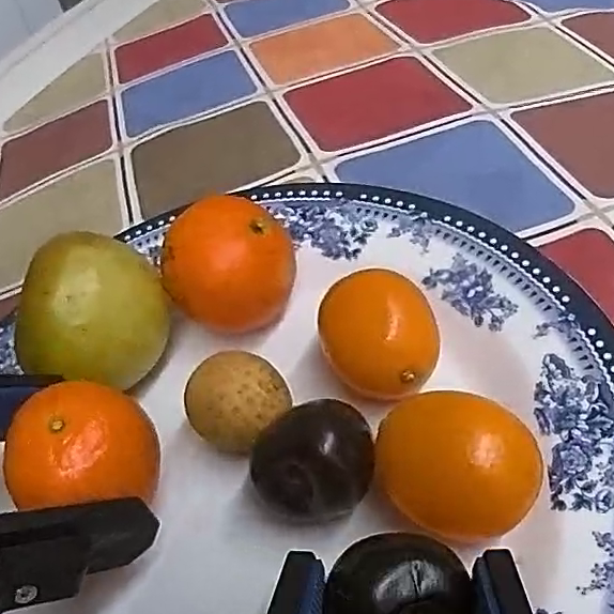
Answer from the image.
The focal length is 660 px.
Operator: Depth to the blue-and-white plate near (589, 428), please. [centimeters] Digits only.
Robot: 15.3
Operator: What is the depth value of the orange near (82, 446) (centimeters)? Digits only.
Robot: 14.2
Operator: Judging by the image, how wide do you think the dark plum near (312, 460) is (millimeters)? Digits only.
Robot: 28
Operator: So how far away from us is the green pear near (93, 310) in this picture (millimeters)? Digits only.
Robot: 158
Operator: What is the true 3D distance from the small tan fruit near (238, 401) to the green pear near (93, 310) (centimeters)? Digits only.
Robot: 4.7
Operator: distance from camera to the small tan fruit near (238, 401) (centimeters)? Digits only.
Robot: 15.6
